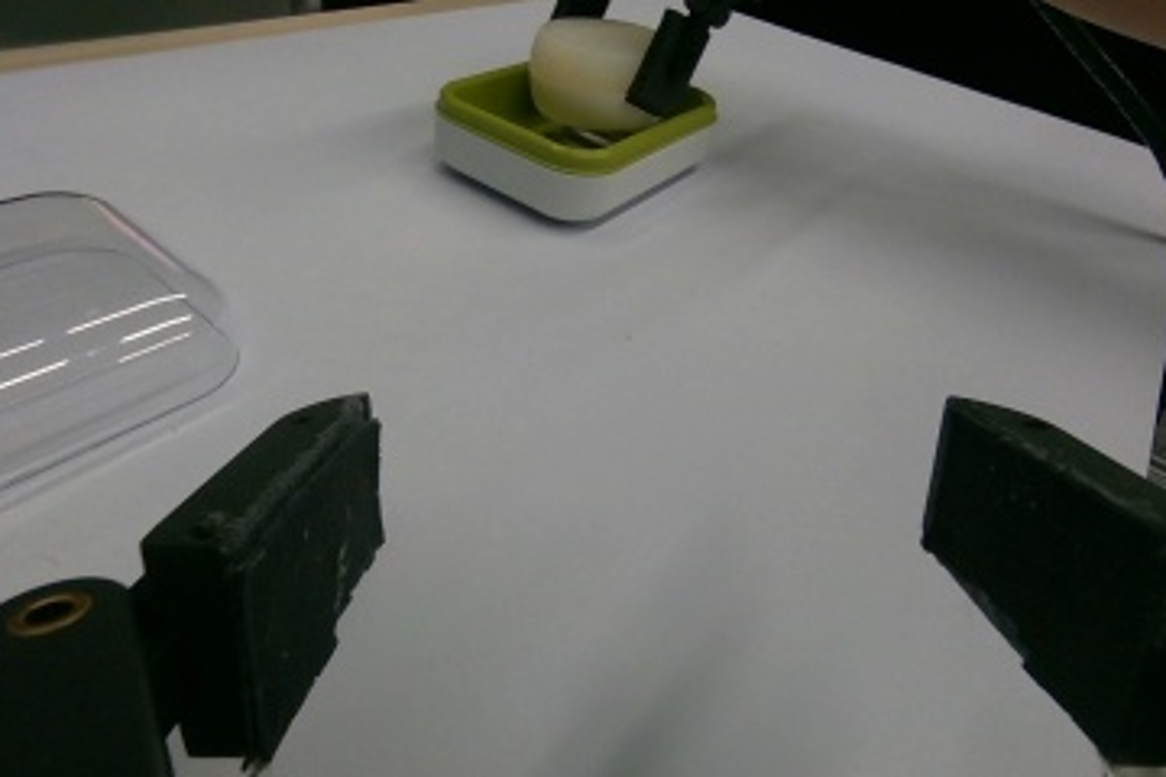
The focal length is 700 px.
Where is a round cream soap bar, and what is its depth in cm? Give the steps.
Location: (591, 50)
Endpoints: (529, 74), (633, 74)
Span in pixels = 633 − 529 = 104 px
Physical span ≈ 4.7 cm
Depth = focal length × physical span / span in pixels = 700 × 4.7 / 104 = 31.6 cm
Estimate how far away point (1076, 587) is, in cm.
7.6
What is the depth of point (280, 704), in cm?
6.9
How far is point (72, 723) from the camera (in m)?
0.048
